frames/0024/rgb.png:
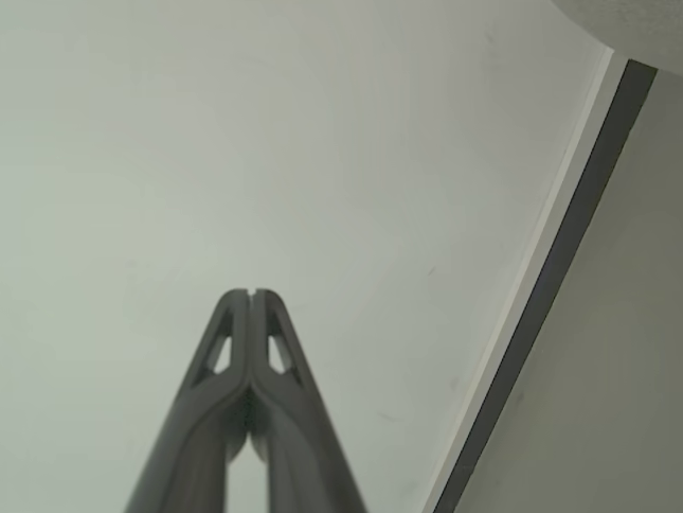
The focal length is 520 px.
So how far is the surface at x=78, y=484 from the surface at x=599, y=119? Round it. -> 95 cm
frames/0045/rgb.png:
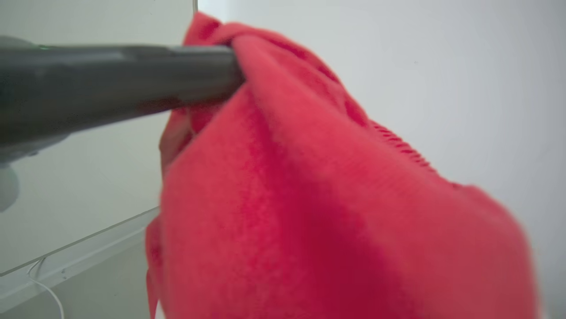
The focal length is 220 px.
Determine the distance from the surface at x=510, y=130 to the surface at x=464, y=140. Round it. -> 8 cm
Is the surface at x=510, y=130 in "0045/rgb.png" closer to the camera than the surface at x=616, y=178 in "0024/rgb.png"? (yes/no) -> Yes
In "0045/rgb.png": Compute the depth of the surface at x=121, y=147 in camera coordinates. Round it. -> 60 cm
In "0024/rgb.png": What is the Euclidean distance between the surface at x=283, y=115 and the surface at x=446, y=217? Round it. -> 25 cm
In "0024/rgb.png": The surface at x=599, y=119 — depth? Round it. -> 67 cm
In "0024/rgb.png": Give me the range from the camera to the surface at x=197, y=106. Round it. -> 57 cm
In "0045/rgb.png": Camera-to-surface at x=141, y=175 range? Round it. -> 67 cm
